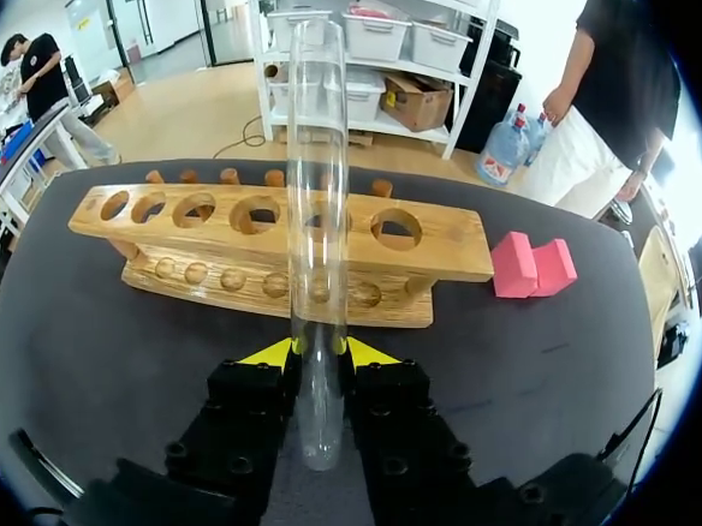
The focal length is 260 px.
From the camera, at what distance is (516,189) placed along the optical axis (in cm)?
144.8

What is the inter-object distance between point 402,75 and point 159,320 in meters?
1.570

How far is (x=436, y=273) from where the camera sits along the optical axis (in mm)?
98

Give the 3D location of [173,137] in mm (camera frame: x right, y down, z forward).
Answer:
(-1349, -962, 1426)

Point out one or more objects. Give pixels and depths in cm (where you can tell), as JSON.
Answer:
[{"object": "clear glass test tube", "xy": [316, 208]}, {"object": "wooden rack", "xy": [281, 228], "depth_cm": 9.5}]

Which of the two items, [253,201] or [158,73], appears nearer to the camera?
[253,201]

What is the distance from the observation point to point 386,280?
0.168 meters

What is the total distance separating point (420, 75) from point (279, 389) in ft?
5.418

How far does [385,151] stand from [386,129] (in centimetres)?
15.0

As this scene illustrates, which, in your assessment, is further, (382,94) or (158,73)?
(158,73)

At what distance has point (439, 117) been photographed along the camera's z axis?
50.46 inches

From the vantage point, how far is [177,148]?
136.9 cm

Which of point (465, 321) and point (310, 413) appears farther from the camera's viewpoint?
point (465, 321)

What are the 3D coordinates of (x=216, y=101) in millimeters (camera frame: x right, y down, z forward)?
(-1157, -1428, 1678)

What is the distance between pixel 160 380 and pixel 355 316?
0.479 feet

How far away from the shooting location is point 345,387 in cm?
9.1

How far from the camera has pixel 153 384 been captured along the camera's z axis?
0.123 meters

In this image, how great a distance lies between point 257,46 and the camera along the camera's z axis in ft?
2.733
